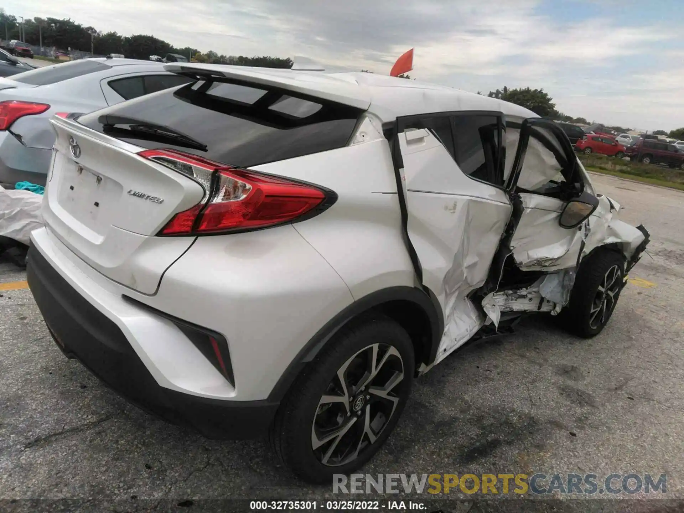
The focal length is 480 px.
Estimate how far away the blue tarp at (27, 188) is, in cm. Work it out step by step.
Opposite edges: (15, 184), (44, 190)
True span ≈ 26.2 cm
Span in the image = √((44 − 15)² + (190 − 184)²) = 30 px
Depth = focal length × true span / span in the image = 480 × 26.2 / 30 = 419.2 cm
